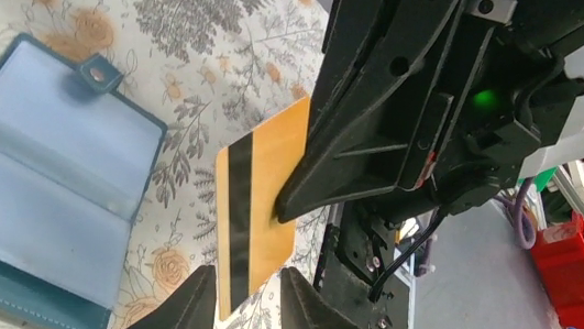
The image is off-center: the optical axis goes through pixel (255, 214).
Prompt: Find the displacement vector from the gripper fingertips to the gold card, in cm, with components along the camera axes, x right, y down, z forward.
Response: (0.3, -3.7, 1.6)

